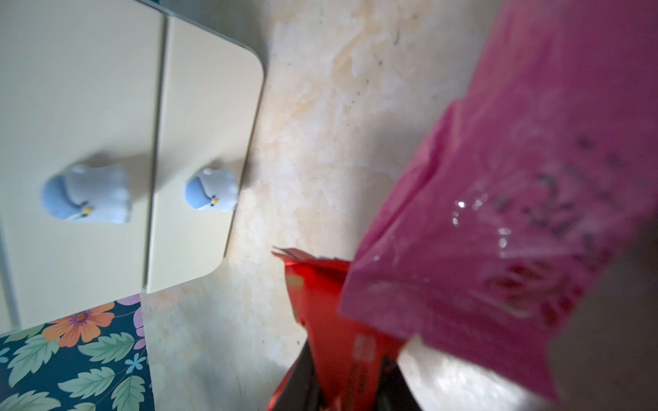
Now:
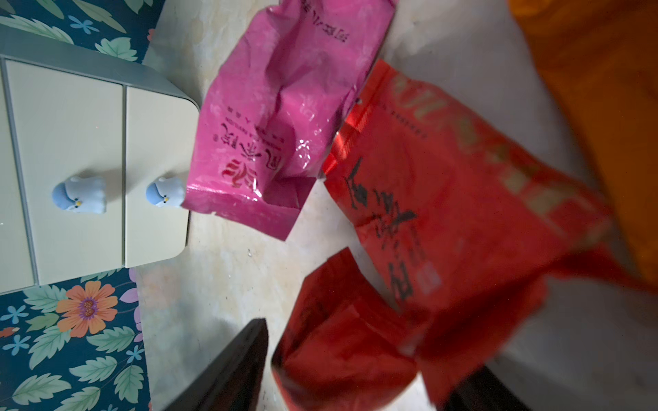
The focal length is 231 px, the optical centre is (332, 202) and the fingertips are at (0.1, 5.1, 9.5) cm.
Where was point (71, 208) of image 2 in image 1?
[74, 217]
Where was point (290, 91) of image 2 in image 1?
out of view
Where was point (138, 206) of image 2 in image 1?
[171, 209]
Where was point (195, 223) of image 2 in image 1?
[242, 231]
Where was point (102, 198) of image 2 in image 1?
[125, 201]
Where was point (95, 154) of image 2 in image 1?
[112, 129]
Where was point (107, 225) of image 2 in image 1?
[126, 238]
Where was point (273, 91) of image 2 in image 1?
out of view
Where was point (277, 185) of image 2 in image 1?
out of view
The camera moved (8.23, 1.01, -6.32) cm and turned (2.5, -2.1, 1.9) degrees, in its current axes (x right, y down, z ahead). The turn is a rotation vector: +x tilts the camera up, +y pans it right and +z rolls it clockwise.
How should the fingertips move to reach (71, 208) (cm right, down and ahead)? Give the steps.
In image 1: (74, 217)
Lens distortion: small
Corrected for the turn = (74, 217) rotated by (-2.5, 2.1, -1.9) degrees = (92, 235)
Parallax in y = 235 - 208 = 27 px
Pixels from centre = 235 - 202 = 33 px
Depth = (focal length * move down - pixels from centre * move ahead) / parallax = (231 * 1.01 - 33 * (-6.32)) / 27 = (233.31 - (-208.56)) / 27 = 441.87 / 27 = 16.4 cm
Right of the camera ~ -18.7 cm
Down from the camera ~ 0.4 cm
Offset = (right, down, depth) - fingertips = (-18.7, 0.4, 16.4) - (0.1, 5.1, 9.5) = (-18.8, -4.7, 6.9) cm
If I closed now, would that point be between the fingertips? no
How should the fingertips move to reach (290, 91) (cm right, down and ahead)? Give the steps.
In image 1: out of view, so can't triangulate
Depth by eye ~ 9.2 cm
Right of the camera ~ -1.7 cm
Down from the camera ~ -4.2 cm
Offset = (right, down, depth) - fingertips = (-1.7, -4.2, 9.2) - (0.1, 5.1, 9.5) = (-1.8, -9.3, -0.3) cm
If I closed now, would that point be between the fingertips? no
